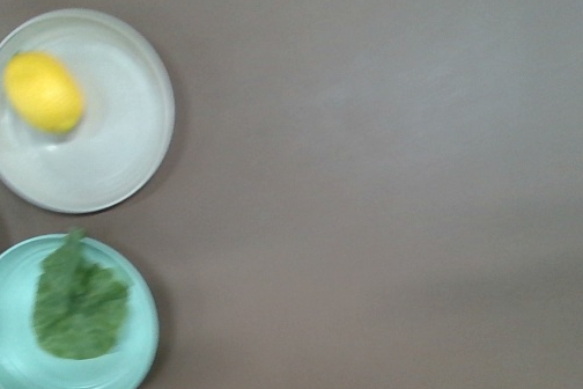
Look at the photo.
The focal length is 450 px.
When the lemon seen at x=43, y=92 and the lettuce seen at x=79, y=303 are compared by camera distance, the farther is the lettuce.
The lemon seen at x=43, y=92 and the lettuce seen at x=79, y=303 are 0.210 m apart.
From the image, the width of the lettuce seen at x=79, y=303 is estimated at 0.094 m.
